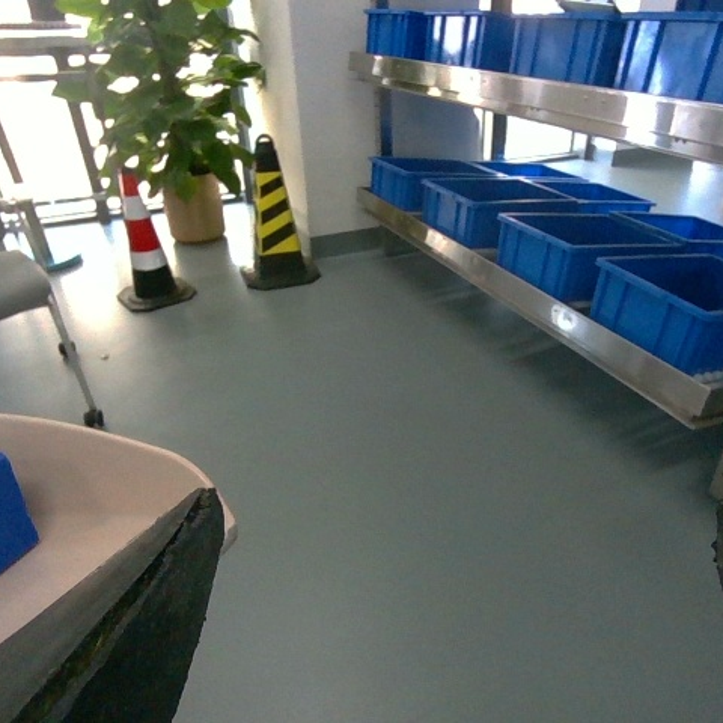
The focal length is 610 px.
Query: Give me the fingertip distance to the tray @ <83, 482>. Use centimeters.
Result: Around 23.5 cm to the tray @ <83, 482>.
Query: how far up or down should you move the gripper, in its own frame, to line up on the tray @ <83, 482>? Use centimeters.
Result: The gripper should go 11.0 cm down.
